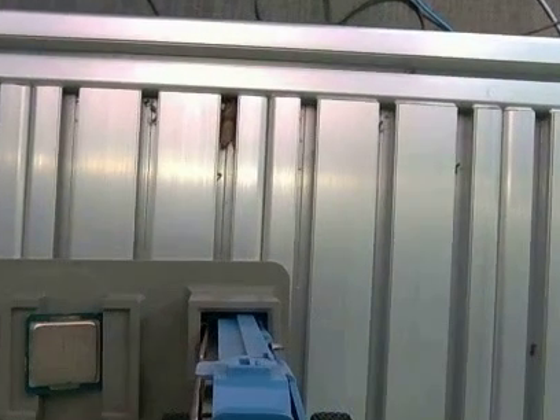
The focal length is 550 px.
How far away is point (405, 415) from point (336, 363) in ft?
0.142

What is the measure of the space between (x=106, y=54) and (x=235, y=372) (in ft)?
0.664

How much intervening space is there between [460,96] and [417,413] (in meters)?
0.161

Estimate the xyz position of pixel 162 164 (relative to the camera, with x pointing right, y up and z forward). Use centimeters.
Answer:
(-5.9, 2.3, 26.8)

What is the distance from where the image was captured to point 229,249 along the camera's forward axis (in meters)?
0.272

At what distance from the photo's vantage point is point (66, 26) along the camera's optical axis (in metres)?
0.265

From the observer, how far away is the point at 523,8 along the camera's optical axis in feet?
3.994

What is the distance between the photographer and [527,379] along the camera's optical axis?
0.940ft

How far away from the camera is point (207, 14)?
113.4 cm

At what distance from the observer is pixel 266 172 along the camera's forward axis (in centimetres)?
27.6

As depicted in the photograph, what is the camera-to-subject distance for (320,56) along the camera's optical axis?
0.283 m

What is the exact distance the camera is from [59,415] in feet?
0.810

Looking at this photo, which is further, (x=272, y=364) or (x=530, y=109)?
(x=530, y=109)

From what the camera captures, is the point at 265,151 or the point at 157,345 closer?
the point at 157,345

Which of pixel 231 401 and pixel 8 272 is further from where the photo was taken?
pixel 8 272

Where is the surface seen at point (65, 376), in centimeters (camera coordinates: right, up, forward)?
(-9.9, -7.7, 24.0)

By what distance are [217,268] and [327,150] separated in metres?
0.081
